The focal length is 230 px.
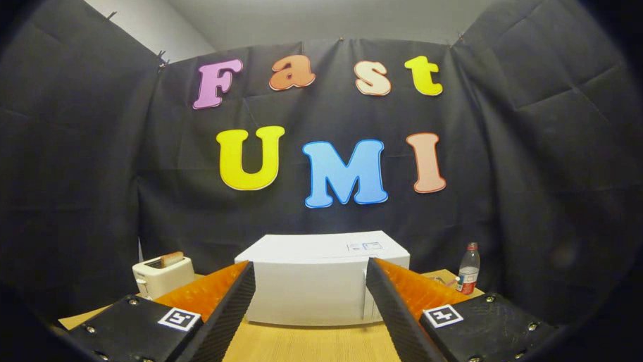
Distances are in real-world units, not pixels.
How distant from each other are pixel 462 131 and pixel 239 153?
1026 mm

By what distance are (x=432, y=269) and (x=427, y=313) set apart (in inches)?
37.97

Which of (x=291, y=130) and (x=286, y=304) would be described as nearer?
(x=286, y=304)

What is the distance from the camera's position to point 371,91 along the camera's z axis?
98.8 centimetres

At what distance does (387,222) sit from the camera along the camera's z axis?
0.899m

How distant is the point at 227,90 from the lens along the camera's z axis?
0.999m

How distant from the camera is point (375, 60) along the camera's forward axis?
3.357ft

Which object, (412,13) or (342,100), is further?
(412,13)

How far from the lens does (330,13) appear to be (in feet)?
4.491

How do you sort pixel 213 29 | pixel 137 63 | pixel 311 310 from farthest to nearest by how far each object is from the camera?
1. pixel 213 29
2. pixel 137 63
3. pixel 311 310

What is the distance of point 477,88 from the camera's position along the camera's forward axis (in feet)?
2.783

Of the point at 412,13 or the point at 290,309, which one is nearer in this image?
the point at 290,309

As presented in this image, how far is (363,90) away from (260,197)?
725 millimetres

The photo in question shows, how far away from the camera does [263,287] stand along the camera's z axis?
0.466 m

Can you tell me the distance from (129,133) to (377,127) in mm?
1168

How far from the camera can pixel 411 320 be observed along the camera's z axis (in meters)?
0.072

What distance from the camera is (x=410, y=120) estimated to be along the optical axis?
959 mm

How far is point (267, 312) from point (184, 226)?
2.124 feet

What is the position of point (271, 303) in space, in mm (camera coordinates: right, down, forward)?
(-115, 339, 469)

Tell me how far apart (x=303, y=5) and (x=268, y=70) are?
100.8 cm

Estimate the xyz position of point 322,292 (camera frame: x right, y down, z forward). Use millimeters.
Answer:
(4, 288, 462)

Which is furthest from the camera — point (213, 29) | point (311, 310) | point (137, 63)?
point (213, 29)

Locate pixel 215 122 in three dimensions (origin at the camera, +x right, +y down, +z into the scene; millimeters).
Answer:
(-498, -312, 976)
